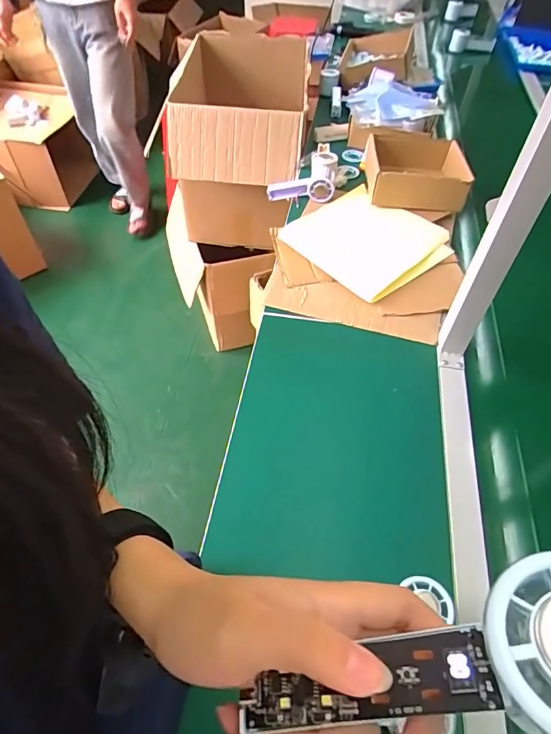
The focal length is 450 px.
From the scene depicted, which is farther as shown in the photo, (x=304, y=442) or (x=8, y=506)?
(x=304, y=442)

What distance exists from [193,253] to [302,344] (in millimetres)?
793

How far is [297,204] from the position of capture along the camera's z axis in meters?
0.98

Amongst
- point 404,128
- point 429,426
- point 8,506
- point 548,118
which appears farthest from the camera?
point 404,128

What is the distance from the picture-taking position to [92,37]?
1.46m

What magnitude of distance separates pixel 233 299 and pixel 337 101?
1.982 feet

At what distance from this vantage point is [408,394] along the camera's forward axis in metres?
0.68

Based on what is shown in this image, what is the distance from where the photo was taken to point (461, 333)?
0.70 metres

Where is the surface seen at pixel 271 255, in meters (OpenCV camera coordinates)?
(-0.011, -0.325, 1.319)

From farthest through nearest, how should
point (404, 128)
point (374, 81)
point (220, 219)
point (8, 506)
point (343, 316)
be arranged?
point (220, 219) > point (374, 81) > point (404, 128) > point (343, 316) > point (8, 506)

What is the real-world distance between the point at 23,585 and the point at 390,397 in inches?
23.10

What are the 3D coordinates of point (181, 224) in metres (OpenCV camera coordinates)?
(-0.294, -0.446, 1.408)

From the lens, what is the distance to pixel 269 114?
1.09 meters

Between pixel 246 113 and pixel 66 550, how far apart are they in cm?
112.3

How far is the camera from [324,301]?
78.9cm

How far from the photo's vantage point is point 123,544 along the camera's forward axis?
0.771ft

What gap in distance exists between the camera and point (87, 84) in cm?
154.1

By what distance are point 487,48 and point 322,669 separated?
207.3 centimetres

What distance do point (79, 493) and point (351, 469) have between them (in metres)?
0.56

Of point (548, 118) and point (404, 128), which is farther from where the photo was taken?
point (404, 128)

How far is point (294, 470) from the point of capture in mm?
715

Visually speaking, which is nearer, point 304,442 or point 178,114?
point 304,442

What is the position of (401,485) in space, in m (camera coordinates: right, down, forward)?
(0.191, 0.181, 0.685)
